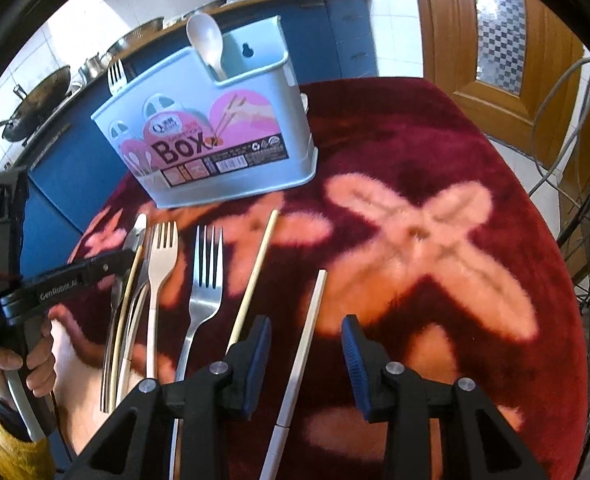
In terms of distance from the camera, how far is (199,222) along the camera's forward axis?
211 millimetres

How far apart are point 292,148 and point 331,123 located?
0.378ft

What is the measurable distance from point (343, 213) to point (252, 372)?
0.13m

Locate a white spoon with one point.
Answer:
(206, 37)

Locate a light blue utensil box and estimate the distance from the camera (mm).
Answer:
(220,141), 180 mm

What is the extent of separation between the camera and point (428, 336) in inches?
4.07

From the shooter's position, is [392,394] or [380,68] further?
[380,68]

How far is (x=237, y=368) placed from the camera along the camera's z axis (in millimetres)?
78

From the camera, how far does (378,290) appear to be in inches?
5.05

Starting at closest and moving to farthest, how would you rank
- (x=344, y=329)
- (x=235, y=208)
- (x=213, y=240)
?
(x=344, y=329) → (x=213, y=240) → (x=235, y=208)

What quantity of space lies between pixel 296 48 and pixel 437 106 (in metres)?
0.80

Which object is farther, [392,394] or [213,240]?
[213,240]

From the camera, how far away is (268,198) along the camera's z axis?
209 millimetres

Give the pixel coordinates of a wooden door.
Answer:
(485, 41)

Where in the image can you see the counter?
[73, 131]

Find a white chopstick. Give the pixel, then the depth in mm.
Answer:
[304,350], 118 mm

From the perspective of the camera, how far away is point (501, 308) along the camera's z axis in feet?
0.32

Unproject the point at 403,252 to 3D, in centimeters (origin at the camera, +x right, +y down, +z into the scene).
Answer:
(6.6, 0.7, 14.1)

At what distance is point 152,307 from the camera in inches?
6.02

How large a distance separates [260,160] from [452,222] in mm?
155

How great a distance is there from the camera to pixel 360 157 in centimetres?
21.5

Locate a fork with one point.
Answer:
(116, 75)

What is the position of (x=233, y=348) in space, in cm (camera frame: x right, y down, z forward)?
(-2.5, 4.2, 8.8)
